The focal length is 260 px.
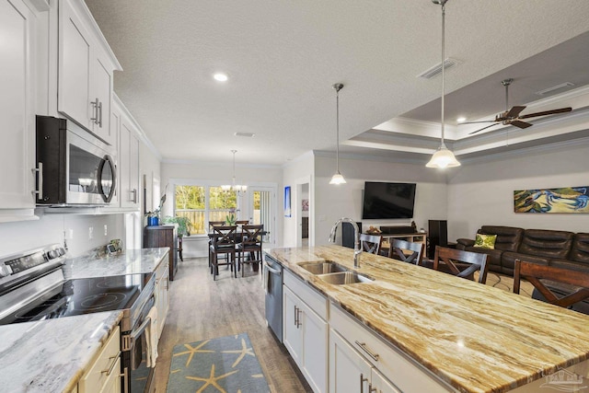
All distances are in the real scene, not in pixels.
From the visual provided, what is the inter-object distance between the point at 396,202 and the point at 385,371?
5.46 meters

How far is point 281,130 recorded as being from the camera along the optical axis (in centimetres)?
407

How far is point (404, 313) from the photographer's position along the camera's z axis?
1247 mm

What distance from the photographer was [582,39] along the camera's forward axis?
233 centimetres

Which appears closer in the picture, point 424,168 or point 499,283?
point 499,283

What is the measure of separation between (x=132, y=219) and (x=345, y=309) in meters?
3.77

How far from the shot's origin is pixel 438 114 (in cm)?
445

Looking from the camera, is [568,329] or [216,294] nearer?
[568,329]

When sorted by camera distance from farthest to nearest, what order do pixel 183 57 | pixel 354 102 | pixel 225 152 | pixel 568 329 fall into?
pixel 225 152, pixel 354 102, pixel 183 57, pixel 568 329

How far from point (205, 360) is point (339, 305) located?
169 centimetres

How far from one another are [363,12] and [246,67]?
105 centimetres

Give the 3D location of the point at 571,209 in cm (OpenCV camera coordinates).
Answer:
(501, 23, 472)

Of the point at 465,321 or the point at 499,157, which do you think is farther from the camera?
the point at 499,157

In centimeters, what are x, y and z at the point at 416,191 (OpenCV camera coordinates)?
(304, -11, 650)

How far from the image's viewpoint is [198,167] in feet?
22.9

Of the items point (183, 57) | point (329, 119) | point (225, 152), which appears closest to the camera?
point (183, 57)

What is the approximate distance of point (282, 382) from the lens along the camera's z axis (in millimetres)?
2109

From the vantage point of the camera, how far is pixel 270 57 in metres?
2.08

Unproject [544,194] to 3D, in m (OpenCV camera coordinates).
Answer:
(4.86, -0.04, 5.07)

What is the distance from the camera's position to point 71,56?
1316 mm

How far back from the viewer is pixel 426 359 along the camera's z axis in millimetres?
879

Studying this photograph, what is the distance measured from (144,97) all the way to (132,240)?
2231 mm

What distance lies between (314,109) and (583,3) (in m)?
2.23
